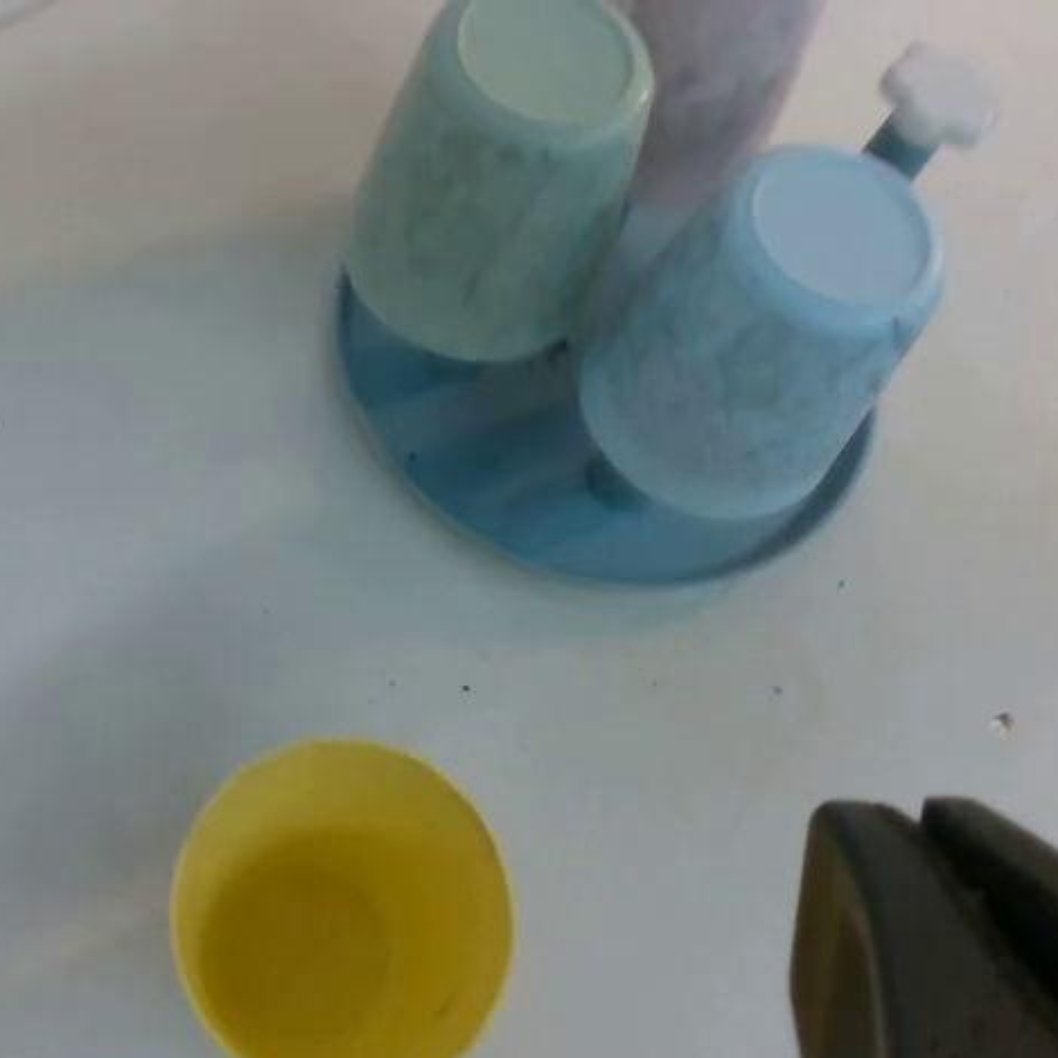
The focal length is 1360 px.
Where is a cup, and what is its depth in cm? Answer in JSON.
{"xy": [499, 174], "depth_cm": 37.2}
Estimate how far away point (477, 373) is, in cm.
47.7
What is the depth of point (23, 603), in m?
0.43
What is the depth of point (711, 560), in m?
0.46
